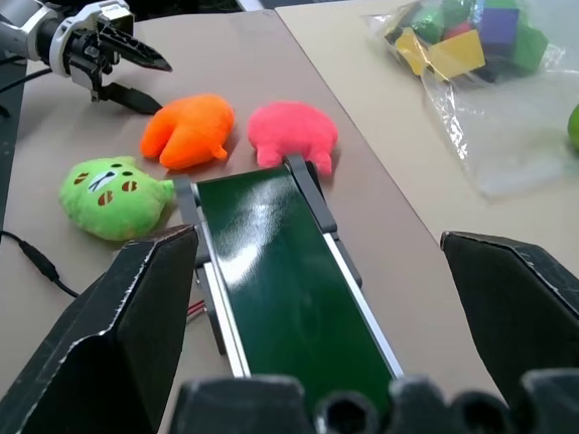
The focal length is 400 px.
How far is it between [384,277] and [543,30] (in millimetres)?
463

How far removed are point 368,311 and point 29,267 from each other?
0.28 meters

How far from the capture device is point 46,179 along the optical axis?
1.323 ft

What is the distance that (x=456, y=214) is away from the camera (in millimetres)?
406

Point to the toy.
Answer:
(188, 131)

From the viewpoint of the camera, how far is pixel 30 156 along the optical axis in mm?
426

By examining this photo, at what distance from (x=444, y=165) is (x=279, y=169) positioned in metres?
0.21

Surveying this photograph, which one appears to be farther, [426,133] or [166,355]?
[426,133]

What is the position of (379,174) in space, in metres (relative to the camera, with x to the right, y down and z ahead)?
(0.099, -0.047, 0.439)

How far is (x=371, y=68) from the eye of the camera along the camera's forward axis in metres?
0.58

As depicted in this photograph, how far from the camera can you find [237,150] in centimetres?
44.4

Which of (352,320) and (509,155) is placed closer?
(352,320)

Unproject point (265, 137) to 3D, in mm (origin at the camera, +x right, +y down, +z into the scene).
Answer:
(-25, -82, 409)

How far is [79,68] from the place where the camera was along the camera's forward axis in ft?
1.39

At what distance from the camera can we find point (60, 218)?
370 mm

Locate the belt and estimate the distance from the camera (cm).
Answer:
(279, 280), 28.7 cm

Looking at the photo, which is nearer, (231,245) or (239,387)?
(239,387)

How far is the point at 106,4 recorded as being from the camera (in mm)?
459

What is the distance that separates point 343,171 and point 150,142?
210 millimetres
